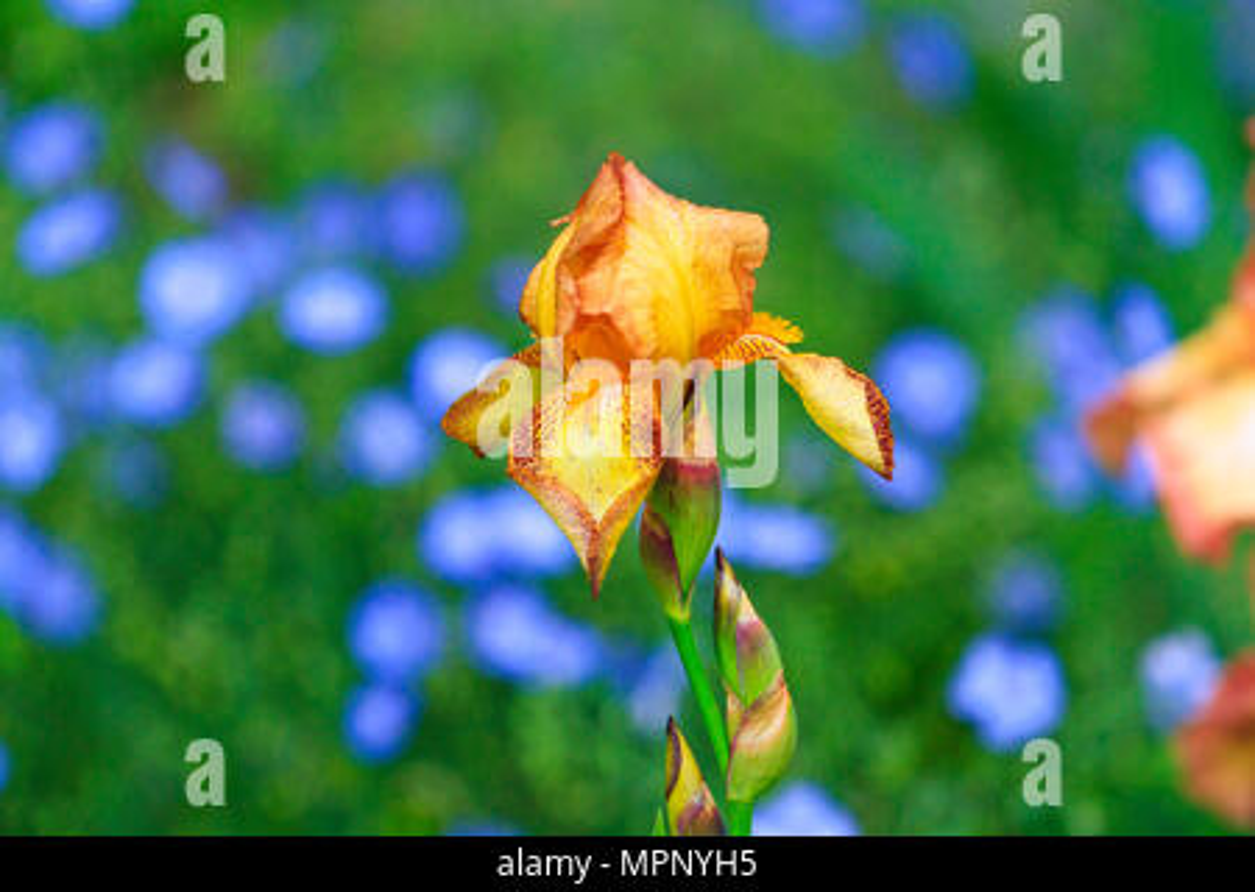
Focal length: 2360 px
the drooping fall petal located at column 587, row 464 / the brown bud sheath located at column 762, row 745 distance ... 87 millimetres
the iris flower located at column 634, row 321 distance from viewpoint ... 537 millimetres
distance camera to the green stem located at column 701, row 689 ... 555 millimetres
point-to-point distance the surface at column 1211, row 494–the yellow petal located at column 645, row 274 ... 152 millimetres
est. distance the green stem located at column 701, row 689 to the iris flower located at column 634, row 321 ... 89 millimetres
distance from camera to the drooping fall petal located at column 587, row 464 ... 526 millimetres
